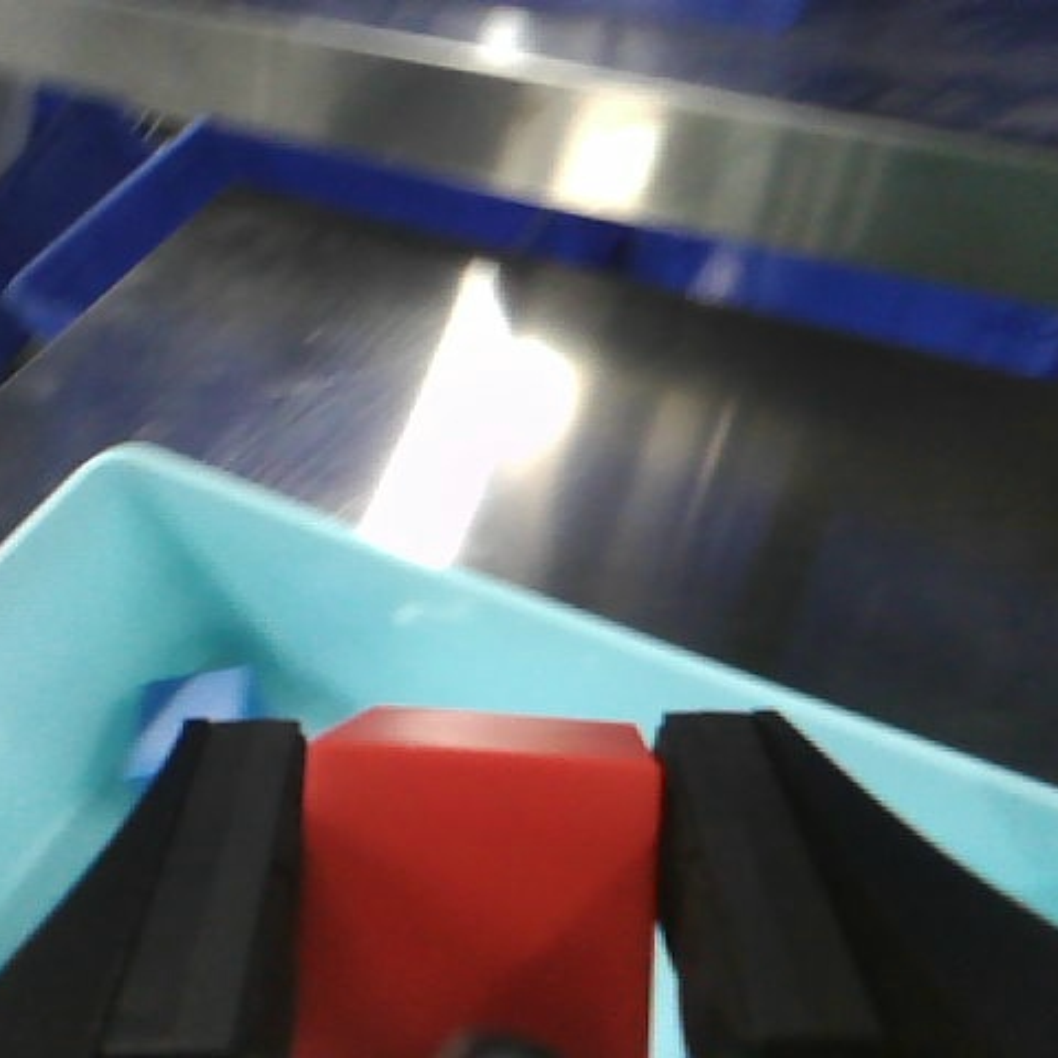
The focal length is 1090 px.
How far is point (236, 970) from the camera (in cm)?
7.5
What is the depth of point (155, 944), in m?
0.078
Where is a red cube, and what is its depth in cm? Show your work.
Position in the image: (479, 891)
Edge pixels: (305, 880), (653, 895)
Apparent span = √((653 − 305)² + (895 − 880)²) = 348 px
True span ≈ 3.3 cm
Distance from the camera = focal length × true span ÷ apparent span = 1090 × 3.3 ÷ 348 = 10.3 cm
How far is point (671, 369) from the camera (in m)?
0.499
